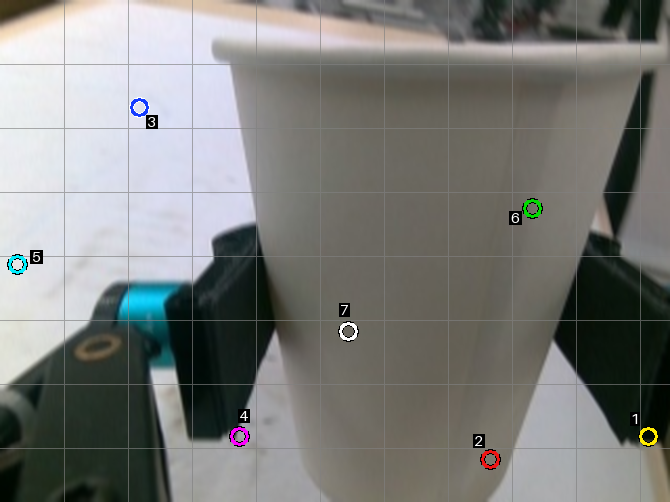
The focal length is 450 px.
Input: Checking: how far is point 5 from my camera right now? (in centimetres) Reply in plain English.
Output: The depth is 22.6 cm.
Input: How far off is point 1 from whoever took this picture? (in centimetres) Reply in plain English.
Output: The depth is 7.0 cm.
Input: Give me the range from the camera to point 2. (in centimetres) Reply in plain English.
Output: Roughly 9.3 cm from the viewpoint.
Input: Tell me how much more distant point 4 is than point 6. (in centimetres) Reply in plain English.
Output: by 10.8 cm
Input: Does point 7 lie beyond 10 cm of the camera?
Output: no
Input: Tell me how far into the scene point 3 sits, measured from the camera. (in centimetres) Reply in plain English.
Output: Looks like 34.3 cm.
